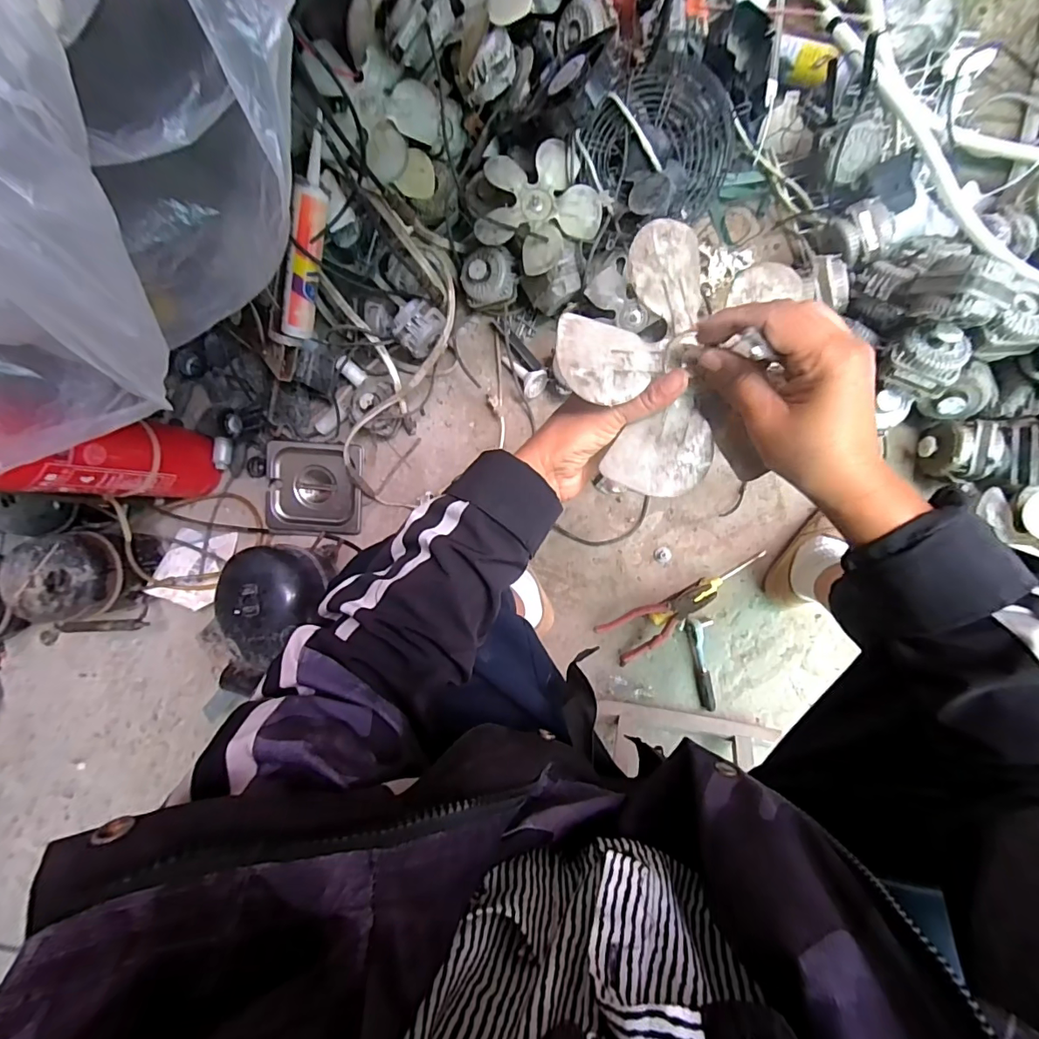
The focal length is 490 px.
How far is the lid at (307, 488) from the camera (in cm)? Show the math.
Edge pixels: (265, 496), (362, 496)
Actual size ≈ 17.4 cm
Size in pixels = 362 − 265 = 97 px
Distance from the camera = focal length × actual size ÷ size in pixels = 490 × 17.4 ÷ 97 = 87.9 cm
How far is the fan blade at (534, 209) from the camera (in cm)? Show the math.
Edge pixels: (545, 141), (544, 274)
Actual size ≈ 20.1 cm
Size in pixels = √((545 − 544)² + (274 − 141)²) = 133 px
Distance from the camera = focal length × actual size ÷ size in pixels = 490 × 20.1 ÷ 133 = 74.1 cm
